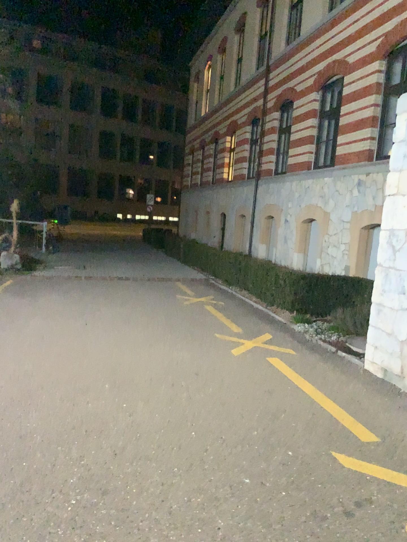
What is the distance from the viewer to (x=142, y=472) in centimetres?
280

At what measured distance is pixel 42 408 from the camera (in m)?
3.62

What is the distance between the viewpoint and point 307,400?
4094 mm

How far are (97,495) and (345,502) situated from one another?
1413mm

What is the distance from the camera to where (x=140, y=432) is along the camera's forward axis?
3312 millimetres

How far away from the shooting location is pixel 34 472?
273 centimetres

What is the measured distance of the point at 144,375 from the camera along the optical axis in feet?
14.9

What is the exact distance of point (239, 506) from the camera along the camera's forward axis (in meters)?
2.52

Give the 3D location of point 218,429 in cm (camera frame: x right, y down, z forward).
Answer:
(12, 125, 341)

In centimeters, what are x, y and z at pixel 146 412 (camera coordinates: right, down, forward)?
(-46, 120, 365)

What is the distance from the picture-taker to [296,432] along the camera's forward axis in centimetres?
343

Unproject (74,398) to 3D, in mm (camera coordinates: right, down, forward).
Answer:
(-1097, 1136, 3852)

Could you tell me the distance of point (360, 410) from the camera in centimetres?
391

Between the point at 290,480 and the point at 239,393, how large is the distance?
143cm
